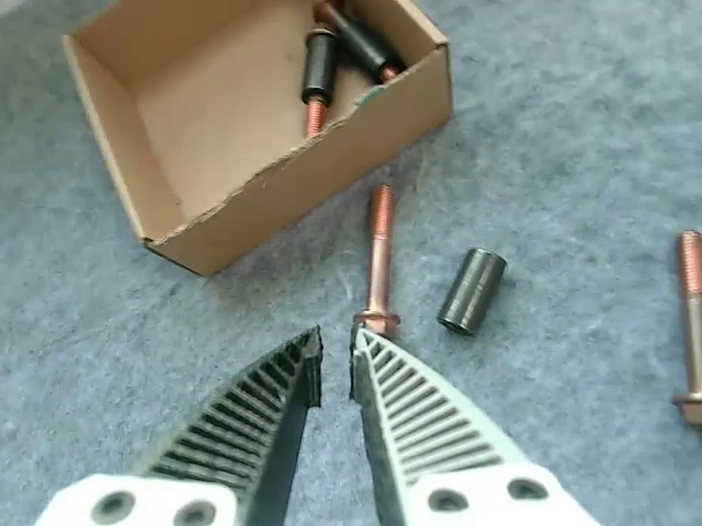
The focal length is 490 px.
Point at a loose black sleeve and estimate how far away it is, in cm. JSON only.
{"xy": [472, 289], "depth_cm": 19.8}
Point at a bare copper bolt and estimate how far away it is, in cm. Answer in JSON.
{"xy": [381, 252], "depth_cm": 22.0}
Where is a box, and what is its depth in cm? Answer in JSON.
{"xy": [264, 144], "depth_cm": 26.7}
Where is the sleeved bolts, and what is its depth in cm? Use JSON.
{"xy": [320, 68], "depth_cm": 25.3}
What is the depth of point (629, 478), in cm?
17.6
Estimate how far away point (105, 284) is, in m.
0.27
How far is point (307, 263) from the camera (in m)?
0.24
